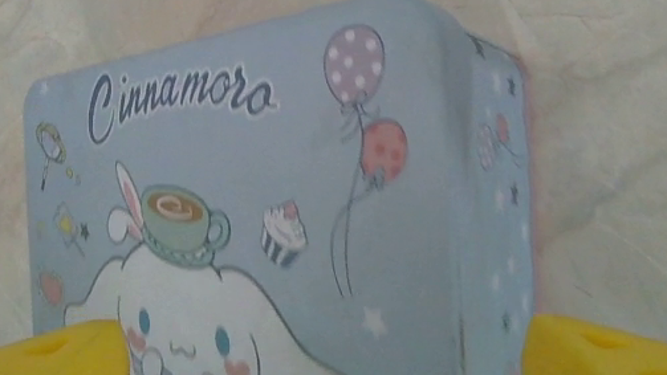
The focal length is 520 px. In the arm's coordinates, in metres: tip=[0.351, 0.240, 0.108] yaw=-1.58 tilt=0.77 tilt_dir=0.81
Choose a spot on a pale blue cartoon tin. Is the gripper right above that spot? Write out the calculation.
Pale blue cartoon tin: at (289, 199)
Going straight down, the gripper lands at: (382, 315)
Offset right in the picture ≈ -0.024 m
Offset up in the picture ≈ 0.024 m
Picture right, in the arm's axes = (cos(yaw), sin(yaw)) = (cos(-1.58), sin(-1.58)) = (-0.009, -1.000)
Picture up, in the arm's axes = (-sin(yaw), cos(yaw)) = (1.000, -0.009)
Move = offset right × picture right + offset up × picture up = -0.024 × (-0.009, -1.000) + 0.024 × (1.000, -0.009) = (0.024, 0.024) m
Goal = tip + move = (0.351, 0.240) + (0.024, 0.024) = (0.375, 0.264) m
Distance to move = √(0.024² + 0.024²) = 0.034 m
Lined up (within 0.02 m)? 0.034 ≥ 0.02, so no
